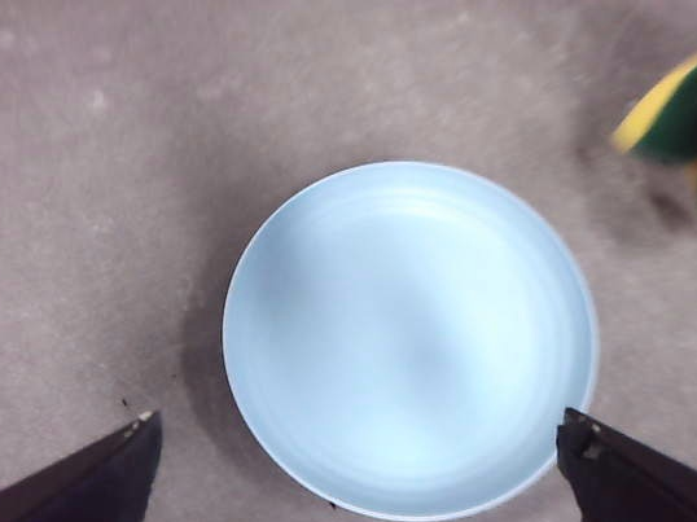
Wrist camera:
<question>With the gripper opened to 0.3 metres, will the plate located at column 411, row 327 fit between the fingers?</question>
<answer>yes</answer>
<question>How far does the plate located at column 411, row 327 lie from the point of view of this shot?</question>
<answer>33.9 centimetres or so.</answer>
